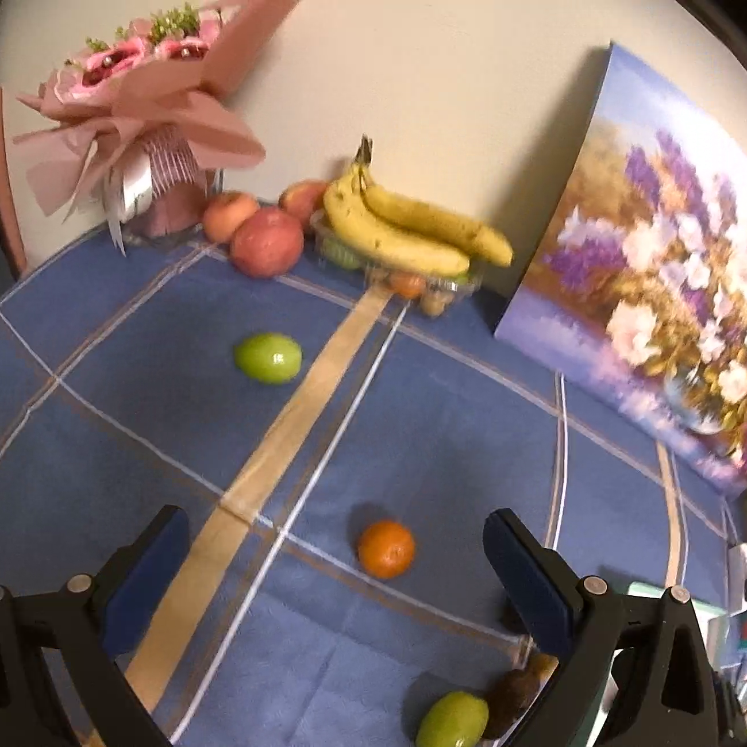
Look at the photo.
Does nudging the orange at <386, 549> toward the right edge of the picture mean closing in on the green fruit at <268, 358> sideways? no
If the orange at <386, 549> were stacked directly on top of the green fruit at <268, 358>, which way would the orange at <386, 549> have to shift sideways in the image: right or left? left
